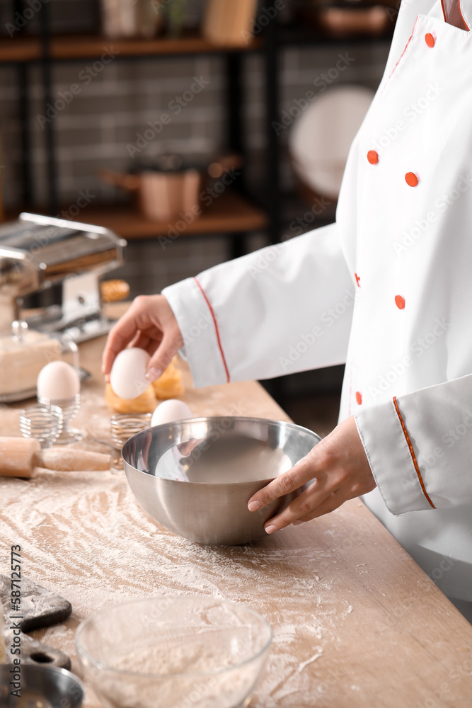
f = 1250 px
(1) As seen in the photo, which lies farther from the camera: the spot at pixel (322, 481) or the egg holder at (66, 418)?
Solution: egg holder at (66, 418)
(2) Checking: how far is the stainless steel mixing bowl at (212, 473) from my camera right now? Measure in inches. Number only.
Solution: 50.1
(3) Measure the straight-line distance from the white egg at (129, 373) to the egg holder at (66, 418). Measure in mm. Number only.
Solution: 93
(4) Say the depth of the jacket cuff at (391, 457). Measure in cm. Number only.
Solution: 114.4
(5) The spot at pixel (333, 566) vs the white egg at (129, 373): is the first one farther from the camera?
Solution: No
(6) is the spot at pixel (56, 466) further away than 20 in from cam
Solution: Yes
